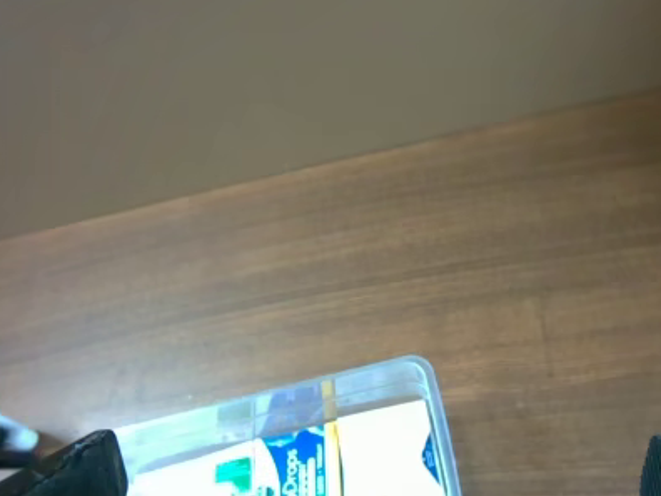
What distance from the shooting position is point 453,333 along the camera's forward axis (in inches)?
21.38

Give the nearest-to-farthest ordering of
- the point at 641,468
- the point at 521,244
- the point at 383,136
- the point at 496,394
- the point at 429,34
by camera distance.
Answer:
1. the point at 641,468
2. the point at 496,394
3. the point at 521,244
4. the point at 429,34
5. the point at 383,136

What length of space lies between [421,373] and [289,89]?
409 mm

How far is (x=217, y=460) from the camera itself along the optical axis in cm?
50.5

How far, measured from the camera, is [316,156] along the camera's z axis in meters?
0.77

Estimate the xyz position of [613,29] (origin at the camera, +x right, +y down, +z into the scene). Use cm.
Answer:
(33.8, -26.2, 61.2)

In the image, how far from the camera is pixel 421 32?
627 millimetres

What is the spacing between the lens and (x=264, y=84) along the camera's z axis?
0.69m

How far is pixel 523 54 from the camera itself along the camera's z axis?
64.2 cm

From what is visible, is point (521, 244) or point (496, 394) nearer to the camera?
point (496, 394)

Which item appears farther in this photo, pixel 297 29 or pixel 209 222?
pixel 209 222

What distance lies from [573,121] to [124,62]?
55.9 centimetres

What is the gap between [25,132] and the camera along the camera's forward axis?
75.3 centimetres

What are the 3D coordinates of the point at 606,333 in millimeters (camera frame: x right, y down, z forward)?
(264, 81, 487)

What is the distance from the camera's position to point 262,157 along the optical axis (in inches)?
30.63

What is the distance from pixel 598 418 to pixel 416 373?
0.17 meters

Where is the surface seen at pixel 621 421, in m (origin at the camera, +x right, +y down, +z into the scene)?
(0.249, 0.149, 0.433)

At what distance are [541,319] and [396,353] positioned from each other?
151 millimetres

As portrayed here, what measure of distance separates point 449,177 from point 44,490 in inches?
25.67

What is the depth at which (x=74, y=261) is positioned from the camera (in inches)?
32.32

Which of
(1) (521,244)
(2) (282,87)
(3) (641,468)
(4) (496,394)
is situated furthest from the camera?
(2) (282,87)

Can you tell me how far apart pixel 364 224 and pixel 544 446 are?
0.34 meters
